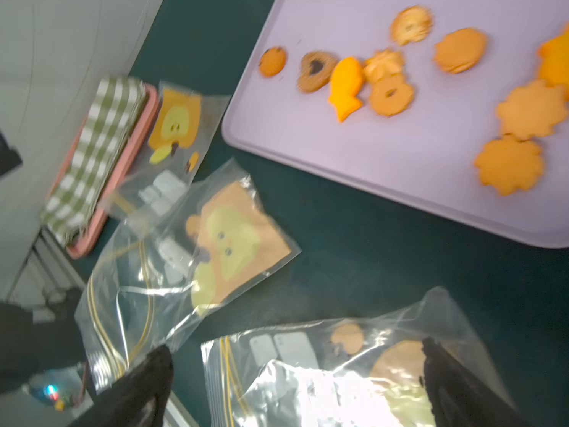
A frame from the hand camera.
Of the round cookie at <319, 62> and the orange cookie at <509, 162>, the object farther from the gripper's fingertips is the round cookie.
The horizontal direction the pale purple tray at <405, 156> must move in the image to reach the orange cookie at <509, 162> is right.
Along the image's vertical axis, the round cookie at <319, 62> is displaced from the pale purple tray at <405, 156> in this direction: up.
